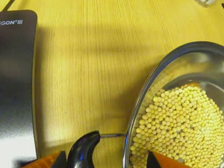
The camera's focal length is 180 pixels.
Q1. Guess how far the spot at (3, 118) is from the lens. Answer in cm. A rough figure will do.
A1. approximately 13 cm

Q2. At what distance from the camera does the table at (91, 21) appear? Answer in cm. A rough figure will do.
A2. approximately 23 cm

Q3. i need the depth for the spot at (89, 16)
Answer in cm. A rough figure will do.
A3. approximately 24 cm

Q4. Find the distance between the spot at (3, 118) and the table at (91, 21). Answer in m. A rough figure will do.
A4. approximately 0.19 m

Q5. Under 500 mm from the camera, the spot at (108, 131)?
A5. yes

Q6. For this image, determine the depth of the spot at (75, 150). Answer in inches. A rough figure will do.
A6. approximately 5 in

